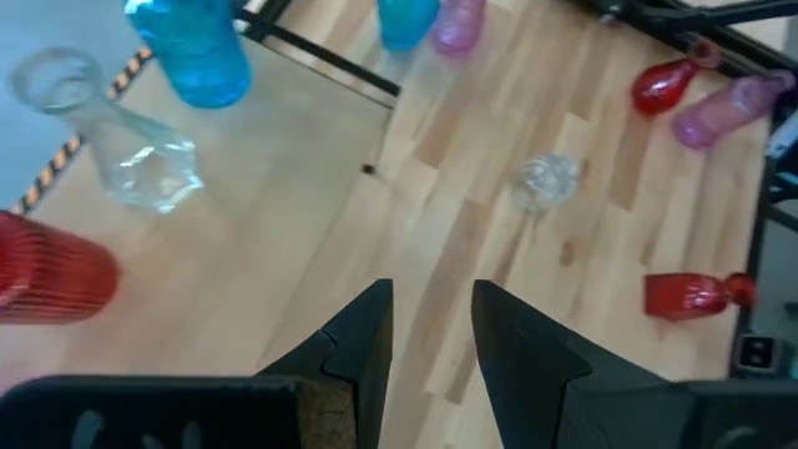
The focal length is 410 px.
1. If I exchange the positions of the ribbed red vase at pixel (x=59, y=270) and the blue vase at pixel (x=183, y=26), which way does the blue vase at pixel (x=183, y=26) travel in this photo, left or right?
left
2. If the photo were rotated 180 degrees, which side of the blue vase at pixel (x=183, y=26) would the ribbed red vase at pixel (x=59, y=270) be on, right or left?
right
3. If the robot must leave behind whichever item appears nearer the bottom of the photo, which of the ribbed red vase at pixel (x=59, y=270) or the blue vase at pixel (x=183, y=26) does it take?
the blue vase
